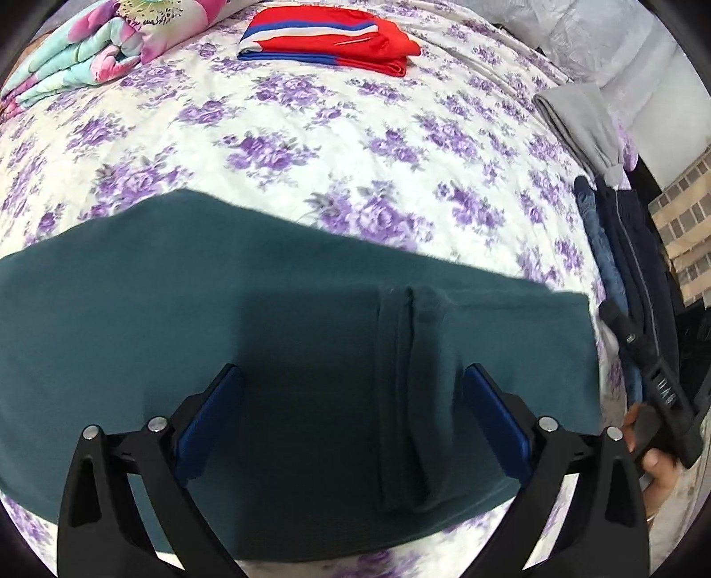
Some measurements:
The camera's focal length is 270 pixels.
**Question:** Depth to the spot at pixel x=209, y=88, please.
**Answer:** Judging by eye, the spot at pixel x=209, y=88 is 17.2 centimetres from the camera.

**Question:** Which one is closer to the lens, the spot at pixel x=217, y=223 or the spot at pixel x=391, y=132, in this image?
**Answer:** Comparing the spot at pixel x=217, y=223 with the spot at pixel x=391, y=132, the nearer to the camera is the spot at pixel x=217, y=223.

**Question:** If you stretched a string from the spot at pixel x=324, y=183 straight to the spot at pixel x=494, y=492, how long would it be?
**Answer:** As the crow flies, the spot at pixel x=324, y=183 to the spot at pixel x=494, y=492 is 20.4 centimetres.

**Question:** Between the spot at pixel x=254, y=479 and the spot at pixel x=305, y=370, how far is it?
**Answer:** The 3D distance between the spot at pixel x=305, y=370 and the spot at pixel x=254, y=479 comes to 5.4 centimetres.

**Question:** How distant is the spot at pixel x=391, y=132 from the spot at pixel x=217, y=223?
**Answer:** distance from the spot at pixel x=217, y=223 to the spot at pixel x=391, y=132 is roughly 16.4 centimetres

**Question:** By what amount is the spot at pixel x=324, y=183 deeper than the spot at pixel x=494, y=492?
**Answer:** Relative to the camera, the spot at pixel x=324, y=183 is deeper than the spot at pixel x=494, y=492 by 6.7 centimetres.

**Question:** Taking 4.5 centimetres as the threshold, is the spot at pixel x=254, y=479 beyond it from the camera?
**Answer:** Yes

